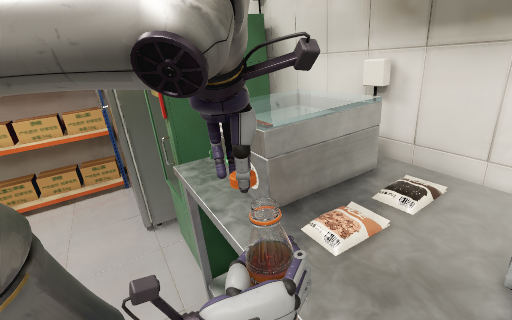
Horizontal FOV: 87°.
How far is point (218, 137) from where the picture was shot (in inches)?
16.13

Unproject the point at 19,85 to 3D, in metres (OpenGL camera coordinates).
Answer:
(-0.162, 0.051, -0.185)

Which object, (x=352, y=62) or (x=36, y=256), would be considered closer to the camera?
(x=36, y=256)

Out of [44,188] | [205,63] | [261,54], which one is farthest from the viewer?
[44,188]

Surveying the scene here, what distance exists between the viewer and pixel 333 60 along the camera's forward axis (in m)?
1.101

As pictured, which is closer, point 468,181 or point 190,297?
point 468,181

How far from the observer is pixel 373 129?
0.827m

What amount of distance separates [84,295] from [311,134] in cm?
58.9

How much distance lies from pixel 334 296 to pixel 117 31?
476 millimetres

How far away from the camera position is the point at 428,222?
610 mm

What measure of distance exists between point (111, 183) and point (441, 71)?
9.852 feet

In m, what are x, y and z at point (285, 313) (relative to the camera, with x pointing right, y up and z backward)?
(0.034, -0.178, -0.313)

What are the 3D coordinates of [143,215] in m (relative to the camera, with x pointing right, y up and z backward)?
(-0.876, -0.432, -2.102)

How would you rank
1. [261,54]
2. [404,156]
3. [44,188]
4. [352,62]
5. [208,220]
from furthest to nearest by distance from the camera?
1. [44,188]
2. [208,220]
3. [261,54]
4. [352,62]
5. [404,156]

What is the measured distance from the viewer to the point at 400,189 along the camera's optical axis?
27.51 inches

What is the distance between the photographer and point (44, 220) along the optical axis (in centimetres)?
248.9

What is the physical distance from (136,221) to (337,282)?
2.205 metres

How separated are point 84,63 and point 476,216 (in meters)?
0.777

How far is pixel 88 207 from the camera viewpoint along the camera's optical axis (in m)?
2.641

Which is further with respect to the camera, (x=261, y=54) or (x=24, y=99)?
(x=24, y=99)

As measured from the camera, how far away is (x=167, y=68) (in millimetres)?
153

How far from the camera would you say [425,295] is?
43.9 centimetres

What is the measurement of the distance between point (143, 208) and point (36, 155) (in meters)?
1.733
